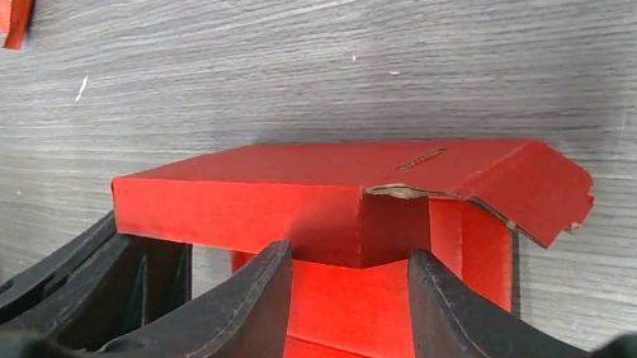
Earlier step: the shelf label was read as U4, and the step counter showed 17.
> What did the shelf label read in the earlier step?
U4
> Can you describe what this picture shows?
A dark gripper reaches toward a red cardboard box with its flaps folded out, on a grey wood-grain surface.
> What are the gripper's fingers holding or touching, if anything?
The fingers appear to be gripping the front edge of a red cardboard flap.
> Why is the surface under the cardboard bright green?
It isn't green; it's grey with a wood grain.
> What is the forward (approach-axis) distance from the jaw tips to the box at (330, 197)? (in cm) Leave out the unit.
1.0
